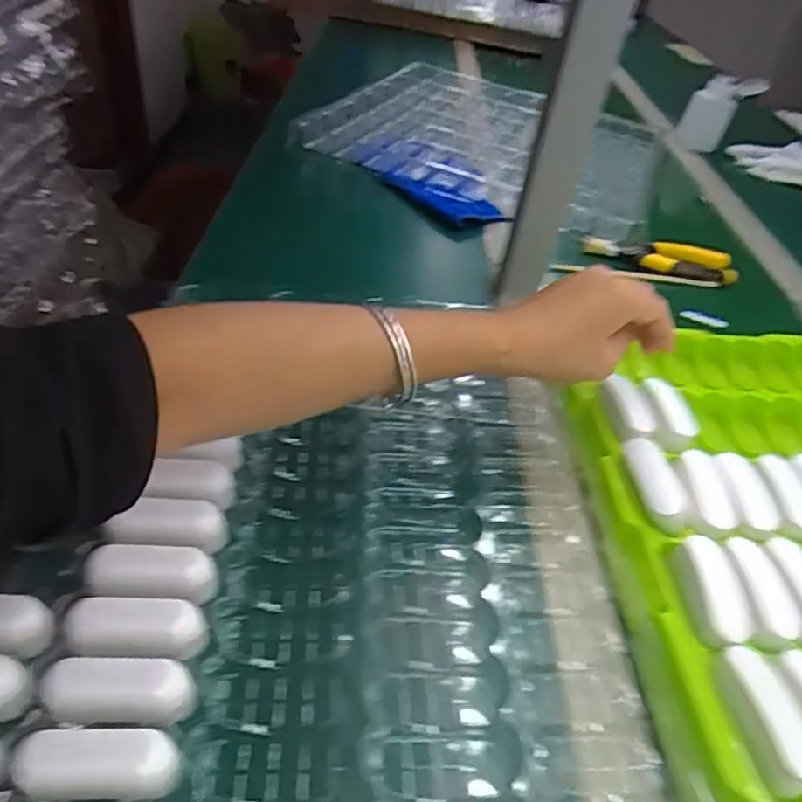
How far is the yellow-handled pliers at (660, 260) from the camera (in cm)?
71.6
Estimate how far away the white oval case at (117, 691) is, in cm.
28.6
